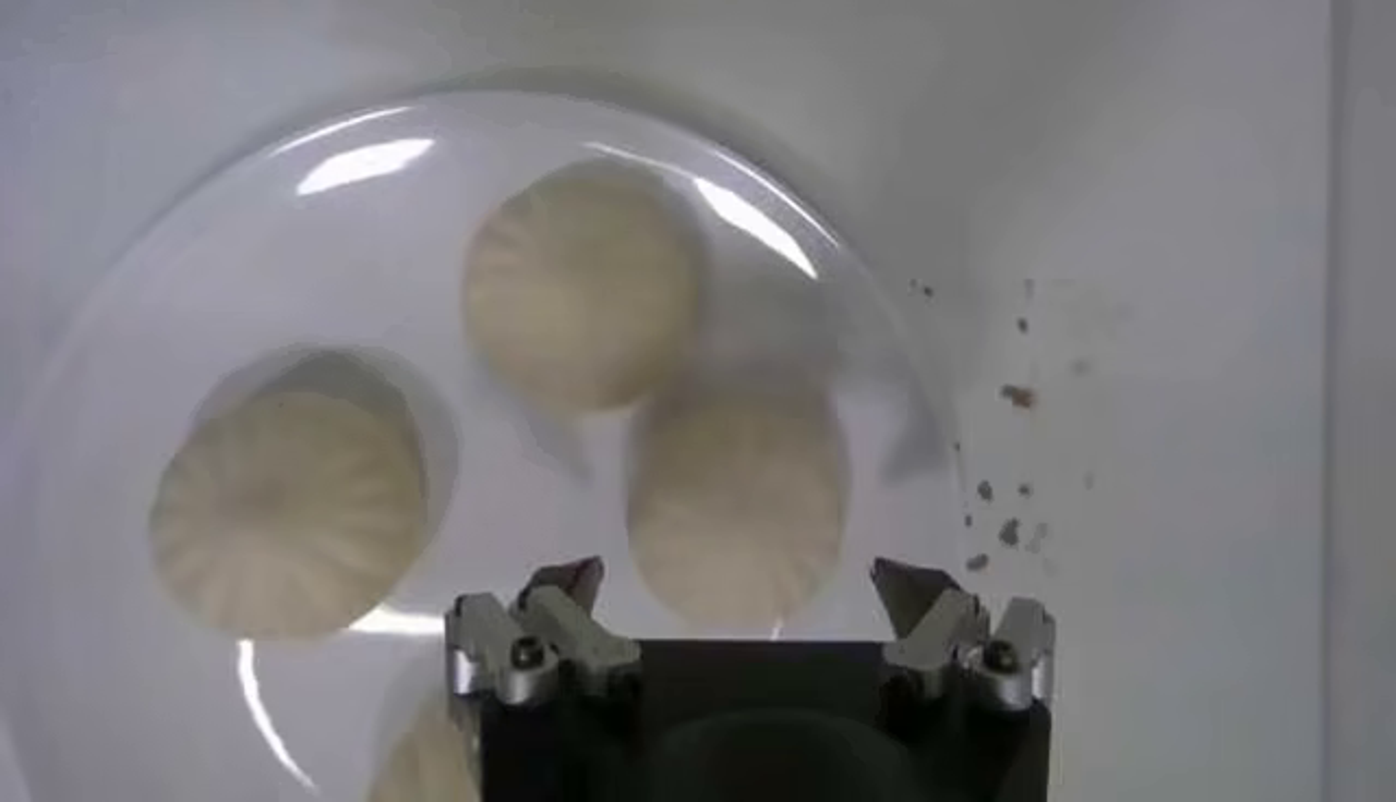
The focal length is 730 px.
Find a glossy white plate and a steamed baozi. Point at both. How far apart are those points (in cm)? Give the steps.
Glossy white plate: at (131, 308), depth ≈ 23.2 cm
Steamed baozi: at (583, 284), depth ≈ 23.2 cm
Offset in the image plane ≈ 14.7 cm
Depth offset = 23.2 - 23.2 = 0.0 cm
Total distance = √(offset in the image plane² + depth offset²) = √(14.7² + 0.0²) = 14.7 cm
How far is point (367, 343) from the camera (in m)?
0.256
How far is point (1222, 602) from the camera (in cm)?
31.2
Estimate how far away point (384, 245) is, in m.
0.253
